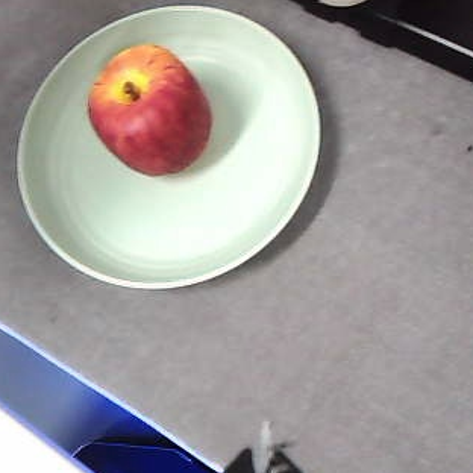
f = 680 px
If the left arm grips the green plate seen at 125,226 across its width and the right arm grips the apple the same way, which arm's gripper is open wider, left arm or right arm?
left arm

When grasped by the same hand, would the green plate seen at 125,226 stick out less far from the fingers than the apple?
no

